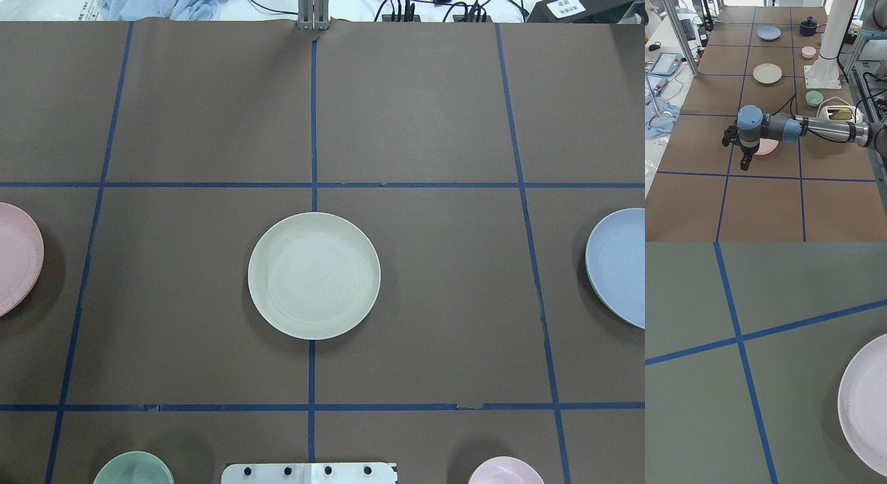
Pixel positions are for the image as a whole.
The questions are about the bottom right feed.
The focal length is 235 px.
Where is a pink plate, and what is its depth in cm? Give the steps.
Position in the image: (884, 409)
Edges: (873, 340), (873, 469)
Span in the image = 469 - 340 = 129 px
True span ≈ 19.7 cm
Distance = focal length · true span / span in the image = 235 · 19.7 / 129 = 35.9 cm
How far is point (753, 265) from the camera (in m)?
0.398
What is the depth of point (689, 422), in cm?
38.8
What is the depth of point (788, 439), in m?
0.381
